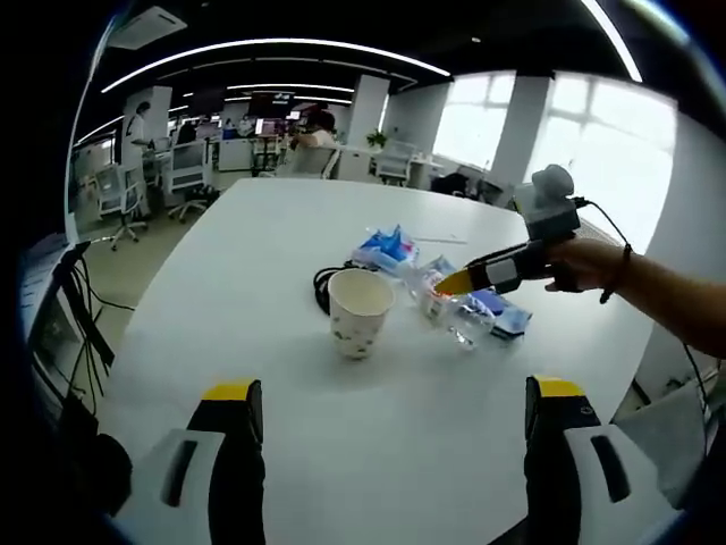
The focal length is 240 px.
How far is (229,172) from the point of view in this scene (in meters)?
3.847

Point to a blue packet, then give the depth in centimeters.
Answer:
[503,316], 37.7 centimeters

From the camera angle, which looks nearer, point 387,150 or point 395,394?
point 395,394

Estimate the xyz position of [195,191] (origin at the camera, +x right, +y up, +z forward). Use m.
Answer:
(-2.342, 1.094, 2.109)

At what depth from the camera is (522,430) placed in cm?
20.5

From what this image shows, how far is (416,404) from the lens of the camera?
0.742 ft

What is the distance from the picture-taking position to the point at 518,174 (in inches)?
97.47

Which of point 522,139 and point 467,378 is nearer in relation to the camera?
point 467,378

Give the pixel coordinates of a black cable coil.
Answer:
(321, 288)

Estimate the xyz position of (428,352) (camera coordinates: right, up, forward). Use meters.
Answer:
(0.053, -0.091, 0.291)

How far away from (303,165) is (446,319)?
1.767m

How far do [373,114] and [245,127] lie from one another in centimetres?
294.1

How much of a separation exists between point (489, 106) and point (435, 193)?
309.7cm

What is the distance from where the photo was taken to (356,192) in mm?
865

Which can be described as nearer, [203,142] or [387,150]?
[203,142]

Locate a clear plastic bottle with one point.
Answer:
[449, 313]

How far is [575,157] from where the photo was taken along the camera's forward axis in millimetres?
1742

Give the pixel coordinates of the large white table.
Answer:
[261, 227]

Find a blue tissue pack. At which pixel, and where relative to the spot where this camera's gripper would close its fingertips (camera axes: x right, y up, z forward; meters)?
(386,248), offset (0.003, 0.110, 0.318)

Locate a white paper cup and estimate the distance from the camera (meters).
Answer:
[361, 315], 0.212 meters

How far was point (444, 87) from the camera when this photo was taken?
3602 mm

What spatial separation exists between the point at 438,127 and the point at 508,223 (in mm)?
4021

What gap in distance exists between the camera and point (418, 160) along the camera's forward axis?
3.227m
